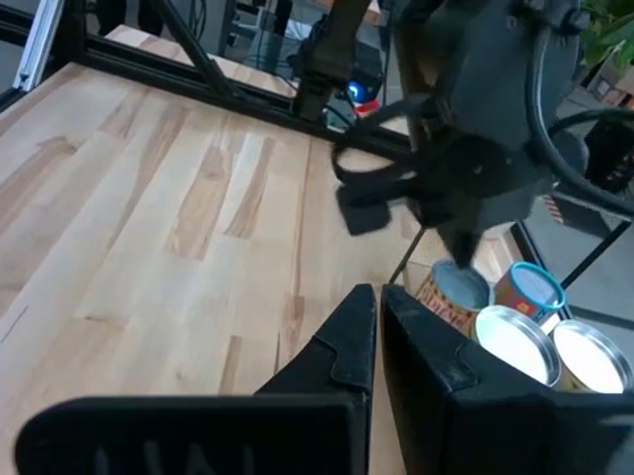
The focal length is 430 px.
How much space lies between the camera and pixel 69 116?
0.563m

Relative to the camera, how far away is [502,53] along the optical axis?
18.9 cm

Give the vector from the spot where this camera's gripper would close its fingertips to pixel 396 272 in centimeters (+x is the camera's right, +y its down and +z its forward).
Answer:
(8.1, 2.5, 41.1)

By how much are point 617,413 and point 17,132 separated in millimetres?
619

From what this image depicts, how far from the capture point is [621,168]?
3.083 m

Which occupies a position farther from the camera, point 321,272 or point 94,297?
point 321,272

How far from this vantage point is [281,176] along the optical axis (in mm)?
609

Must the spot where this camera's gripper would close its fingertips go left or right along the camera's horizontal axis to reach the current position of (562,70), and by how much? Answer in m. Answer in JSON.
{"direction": "right", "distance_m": 0.101}

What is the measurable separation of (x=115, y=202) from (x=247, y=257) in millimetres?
154

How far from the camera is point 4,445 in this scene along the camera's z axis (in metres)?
0.294

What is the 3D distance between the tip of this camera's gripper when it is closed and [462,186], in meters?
0.179

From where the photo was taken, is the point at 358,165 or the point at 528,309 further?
the point at 358,165

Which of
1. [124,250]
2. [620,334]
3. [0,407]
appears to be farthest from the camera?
[620,334]

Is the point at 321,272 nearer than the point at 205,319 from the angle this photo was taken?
No

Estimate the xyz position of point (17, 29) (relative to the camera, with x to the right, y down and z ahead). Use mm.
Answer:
(-461, -322, 686)

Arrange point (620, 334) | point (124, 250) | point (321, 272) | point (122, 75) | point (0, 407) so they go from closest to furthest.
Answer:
point (0, 407)
point (124, 250)
point (321, 272)
point (122, 75)
point (620, 334)

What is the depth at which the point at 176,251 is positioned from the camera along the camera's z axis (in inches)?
17.86

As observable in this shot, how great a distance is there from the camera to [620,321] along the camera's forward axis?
6.678ft

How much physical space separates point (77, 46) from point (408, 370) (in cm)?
80.7

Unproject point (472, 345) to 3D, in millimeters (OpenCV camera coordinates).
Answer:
(26, 18, 71)

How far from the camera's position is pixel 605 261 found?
242.4cm

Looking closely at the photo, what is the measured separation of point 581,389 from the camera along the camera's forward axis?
0.952ft

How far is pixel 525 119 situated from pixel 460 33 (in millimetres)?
54

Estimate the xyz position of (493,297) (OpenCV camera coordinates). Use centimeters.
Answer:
(16.8, 5.7, 40.0)

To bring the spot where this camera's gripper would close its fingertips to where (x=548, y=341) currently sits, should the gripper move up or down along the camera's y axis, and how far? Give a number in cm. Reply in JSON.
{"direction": "down", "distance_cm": 6.0}

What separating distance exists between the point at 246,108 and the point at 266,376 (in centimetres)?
46.1

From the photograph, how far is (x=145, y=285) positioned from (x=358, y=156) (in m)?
0.424
